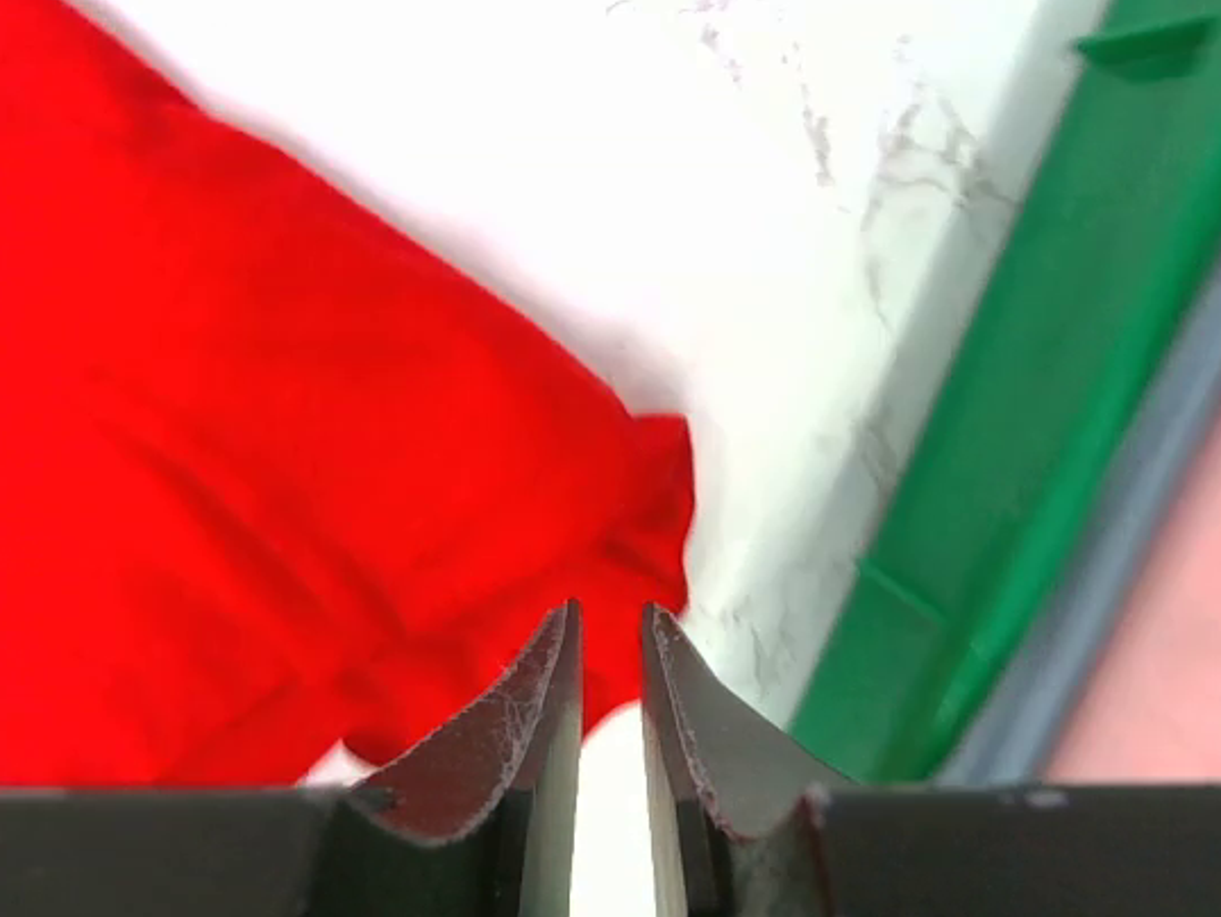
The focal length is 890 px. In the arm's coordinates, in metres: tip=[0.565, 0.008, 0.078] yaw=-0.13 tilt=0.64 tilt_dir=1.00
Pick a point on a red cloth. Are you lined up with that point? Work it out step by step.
Red cloth: at (253, 486)
Going straight down, the gripper lands at: (543, 539)
Gap right in the picture: about -0.057 m
Gap up in the picture: about 0.015 m
Picture right, in the arm's axes = (cos(yaw), sin(yaw)) = (cos(-0.13), sin(-0.13)) = (0.992, -0.130)
Picture up, in the arm's axes = (-sin(yaw), cos(yaw)) = (0.130, 0.992)
Move = gap right * picture right + gap up * picture up = -0.057 * (0.992, -0.130) + 0.015 * (0.130, 0.992) = (-0.055, 0.022) m
Target = tip + move = (0.565, 0.008) + (-0.055, 0.022) = (0.510, 0.030) m
Distance to move = sqrt((-0.055)^2 + 0.022^2) = 0.059 m
Lined up (within 0.02 m)? 0.059 >= 0.02, so no
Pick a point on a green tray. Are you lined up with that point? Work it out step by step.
Green tray: at (1197, 60)
Going straight down, the gripper lands at: (543, 539)
Gap right in the picture: about 0.120 m
Gap up in the picture: about 0.095 m
Picture right, in the arm's axes = (cos(yaw), sin(yaw)) = (cos(-0.13), sin(-0.13)) = (0.992, -0.130)
Picture up, in the arm's axes = (-sin(yaw), cos(yaw)) = (0.130, 0.992)
Move = gap right * picture right + gap up * picture up = 0.120 * (0.992, -0.130) + 0.095 * (0.130, 0.992) = (0.131, 0.079) m
Target = tip + move = (0.565, 0.008) + (0.131, 0.079) = (0.696, 0.087) m
Distance to move = sqrt(0.131^2 + 0.079^2) = 0.153 m
Lined up (within 0.02 m)? 0.153 >= 0.02, so no
